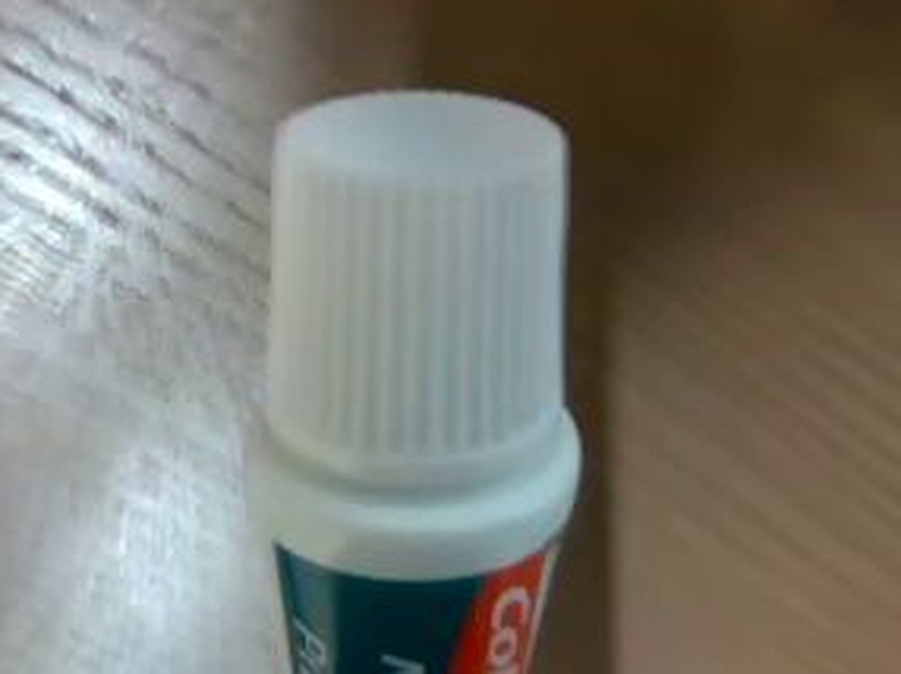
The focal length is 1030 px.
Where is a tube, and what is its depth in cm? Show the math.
Location: (411, 445)
Edges: (250, 511), (568, 511)
Size in pixels = 568 - 250 = 318 px
Real size ≈ 1.8 cm
Depth = focal length × real size / size in pixels = 1030 × 1.8 / 318 = 5.8 cm
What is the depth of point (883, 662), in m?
0.144
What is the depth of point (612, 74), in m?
0.103
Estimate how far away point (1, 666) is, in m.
0.144
